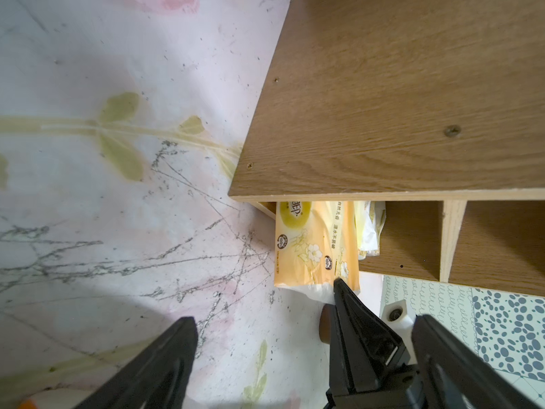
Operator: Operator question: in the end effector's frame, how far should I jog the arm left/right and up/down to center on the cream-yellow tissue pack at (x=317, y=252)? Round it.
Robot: Right: 1 cm; down: 4 cm
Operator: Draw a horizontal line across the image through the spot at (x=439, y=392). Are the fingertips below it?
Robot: No
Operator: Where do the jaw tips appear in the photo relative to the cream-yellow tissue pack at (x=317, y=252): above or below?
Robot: Below
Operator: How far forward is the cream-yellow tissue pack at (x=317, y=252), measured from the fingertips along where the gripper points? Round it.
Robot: 9 cm
